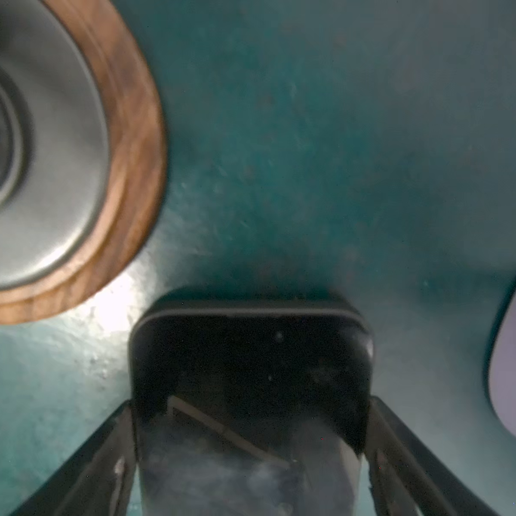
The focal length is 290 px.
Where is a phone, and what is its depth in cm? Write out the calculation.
Location: (252, 377)
Opposite edges: (133, 408), (367, 408)
Size in pixels = 367 − 133 = 234 px
Actual size ≈ 7.0 cm
Depth = focal length × actual size ÷ size in pixels = 290 × 7.0 ÷ 234 = 8.7 cm
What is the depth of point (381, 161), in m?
0.088
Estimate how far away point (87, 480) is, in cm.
7.0
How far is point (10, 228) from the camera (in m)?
0.075
